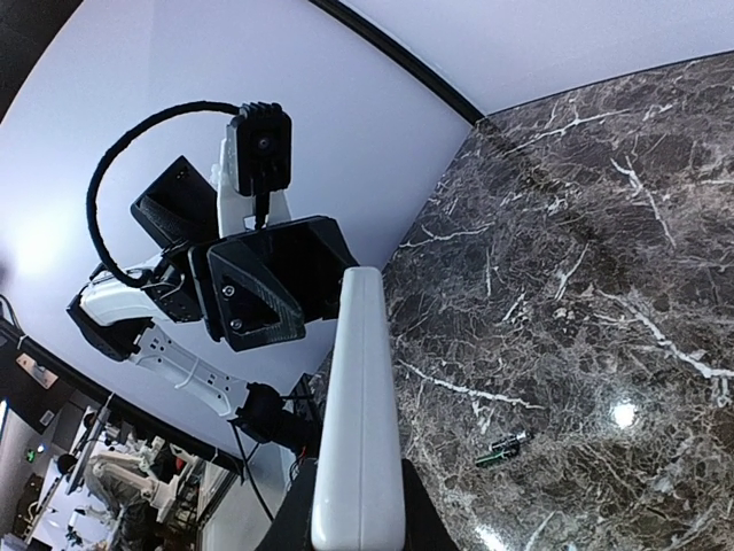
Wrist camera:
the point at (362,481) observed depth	6.5 centimetres
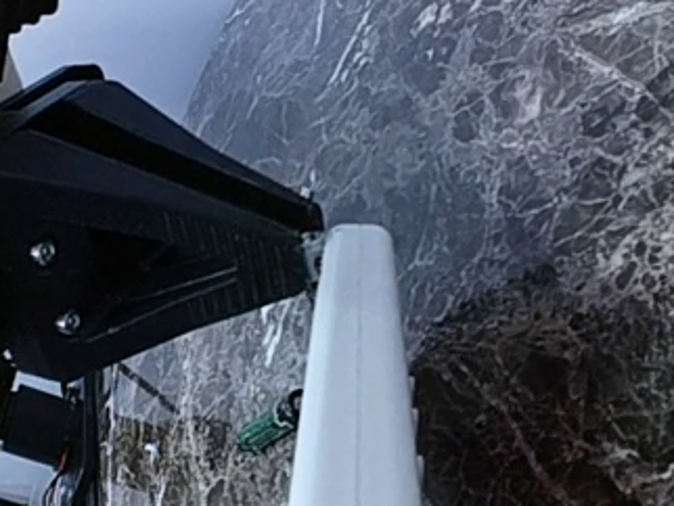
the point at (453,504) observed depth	14.8 centimetres
